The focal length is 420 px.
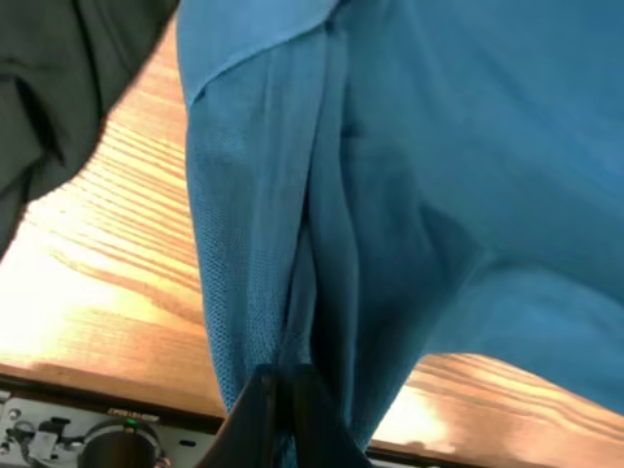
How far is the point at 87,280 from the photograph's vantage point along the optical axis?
1.091ft

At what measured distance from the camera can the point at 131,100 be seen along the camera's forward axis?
0.295 metres

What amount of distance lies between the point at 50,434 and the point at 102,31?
0.319 metres

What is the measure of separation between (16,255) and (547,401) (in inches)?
22.79

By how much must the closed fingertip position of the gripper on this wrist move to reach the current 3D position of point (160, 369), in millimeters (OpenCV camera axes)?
(-132, 90, 282)

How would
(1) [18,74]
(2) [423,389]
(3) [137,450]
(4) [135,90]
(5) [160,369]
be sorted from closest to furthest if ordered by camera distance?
(1) [18,74]
(4) [135,90]
(3) [137,450]
(5) [160,369]
(2) [423,389]

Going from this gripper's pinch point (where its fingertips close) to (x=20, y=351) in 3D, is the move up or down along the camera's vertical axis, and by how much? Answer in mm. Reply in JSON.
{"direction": "down", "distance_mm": 65}

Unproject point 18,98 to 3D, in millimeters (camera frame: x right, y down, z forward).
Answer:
(-185, -86, 253)

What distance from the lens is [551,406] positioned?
52.0 centimetres

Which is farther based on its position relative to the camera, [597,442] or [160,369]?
[597,442]

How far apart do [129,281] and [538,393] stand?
47.3 centimetres

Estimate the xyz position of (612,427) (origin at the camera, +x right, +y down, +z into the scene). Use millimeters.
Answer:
(391, 251, 565)

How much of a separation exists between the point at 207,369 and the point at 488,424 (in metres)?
0.340

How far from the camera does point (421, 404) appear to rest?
0.467 metres

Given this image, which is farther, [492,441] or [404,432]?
[492,441]

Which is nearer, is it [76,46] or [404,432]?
[76,46]

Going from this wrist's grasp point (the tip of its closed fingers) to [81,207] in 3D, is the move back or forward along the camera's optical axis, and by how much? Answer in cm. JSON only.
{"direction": "forward", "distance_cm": 21.7}

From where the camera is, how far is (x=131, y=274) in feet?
1.114

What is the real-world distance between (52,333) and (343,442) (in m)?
0.361

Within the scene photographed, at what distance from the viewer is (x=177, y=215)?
1.087 ft

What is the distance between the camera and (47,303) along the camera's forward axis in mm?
331

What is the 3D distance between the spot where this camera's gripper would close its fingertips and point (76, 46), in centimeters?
26.3

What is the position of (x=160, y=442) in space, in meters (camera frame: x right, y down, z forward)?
(-0.131, 0.180, 0.354)

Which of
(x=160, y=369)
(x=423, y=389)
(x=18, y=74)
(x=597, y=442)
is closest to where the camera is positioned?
(x=18, y=74)

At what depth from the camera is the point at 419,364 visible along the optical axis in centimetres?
44.4

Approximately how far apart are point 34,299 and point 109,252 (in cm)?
7.3

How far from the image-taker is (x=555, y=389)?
0.511 meters
